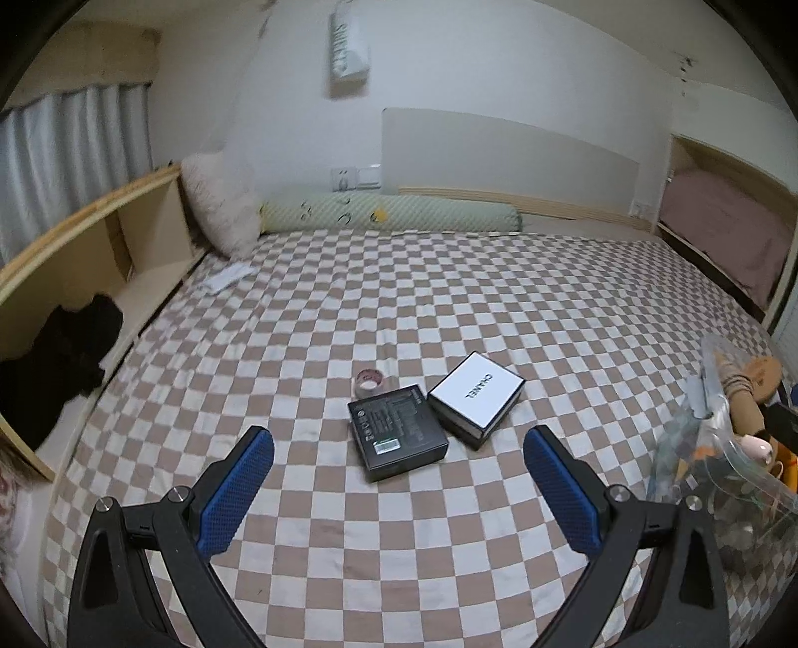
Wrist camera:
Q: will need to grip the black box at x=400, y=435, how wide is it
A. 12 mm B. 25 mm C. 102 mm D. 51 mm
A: C.
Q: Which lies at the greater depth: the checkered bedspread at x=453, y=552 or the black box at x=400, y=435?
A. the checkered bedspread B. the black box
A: B.
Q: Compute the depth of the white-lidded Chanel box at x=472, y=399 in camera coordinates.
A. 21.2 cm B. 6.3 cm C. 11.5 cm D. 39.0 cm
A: D.
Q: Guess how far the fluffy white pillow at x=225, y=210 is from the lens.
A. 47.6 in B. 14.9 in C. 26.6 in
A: C.
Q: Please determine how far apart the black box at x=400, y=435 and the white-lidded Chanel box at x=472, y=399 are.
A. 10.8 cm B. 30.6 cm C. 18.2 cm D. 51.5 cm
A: A.
